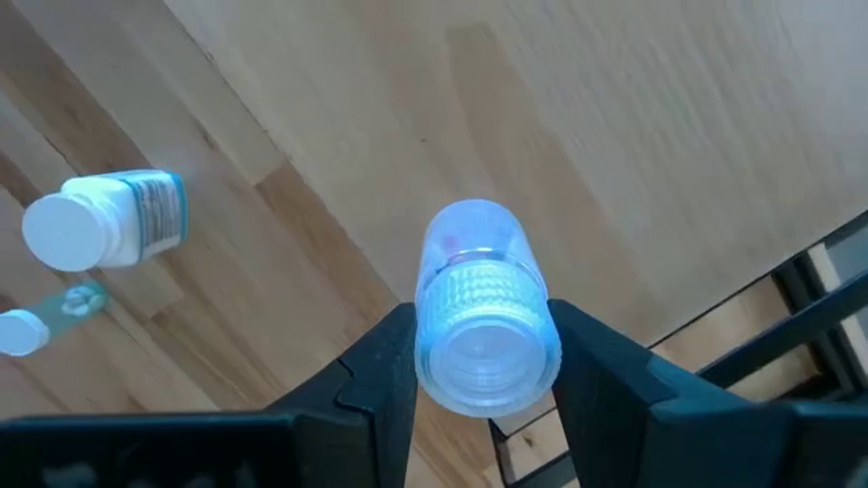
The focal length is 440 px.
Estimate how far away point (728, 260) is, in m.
0.17
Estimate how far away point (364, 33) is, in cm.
14.1
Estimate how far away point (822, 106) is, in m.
0.15
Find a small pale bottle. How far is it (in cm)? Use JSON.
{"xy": [34, 324], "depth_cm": 25.1}
